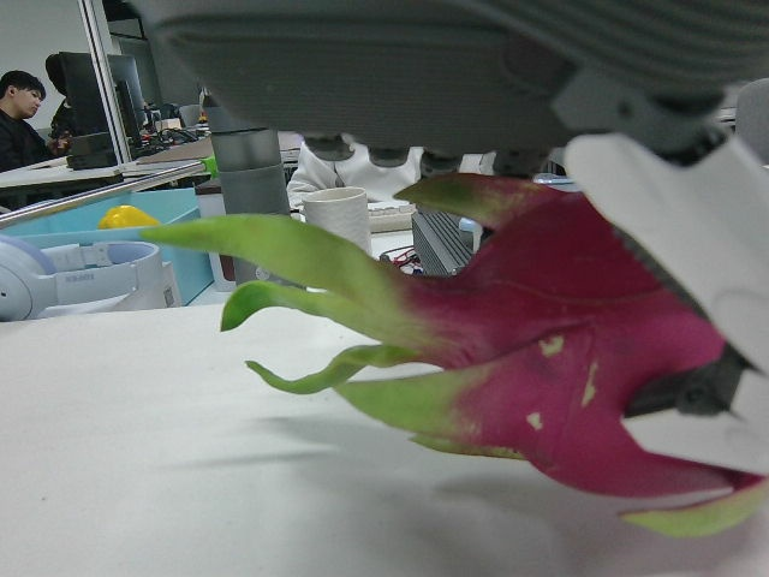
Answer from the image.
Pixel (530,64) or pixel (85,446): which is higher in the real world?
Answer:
Pixel (530,64)
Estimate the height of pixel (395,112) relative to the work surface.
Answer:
5.7 inches
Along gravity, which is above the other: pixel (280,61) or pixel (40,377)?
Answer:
Pixel (280,61)
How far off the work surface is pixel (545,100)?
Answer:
5.7 inches
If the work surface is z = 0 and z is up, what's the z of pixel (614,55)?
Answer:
5.9 inches
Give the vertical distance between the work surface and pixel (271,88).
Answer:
5.9 inches
